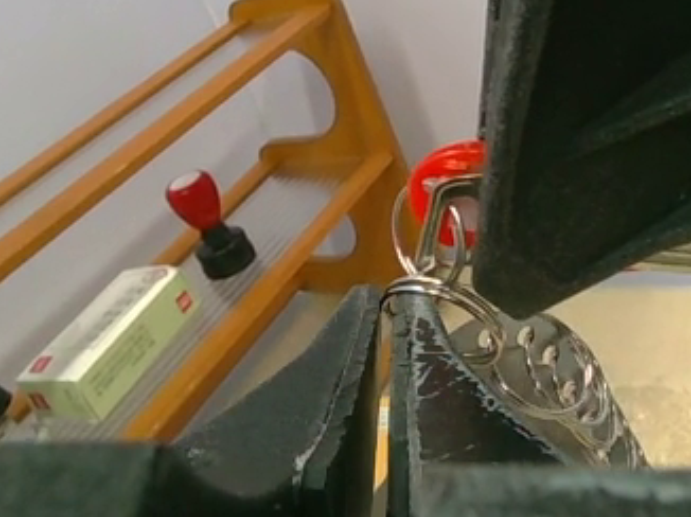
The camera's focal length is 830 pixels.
Is the surface at x=62, y=157 in excess of 12 in from the lens?

yes

Is the surface at x=87, y=426 in excess of 10 in from the lens?

yes

Is the surface at x=293, y=26 in excess of 50 in from the lens?

no

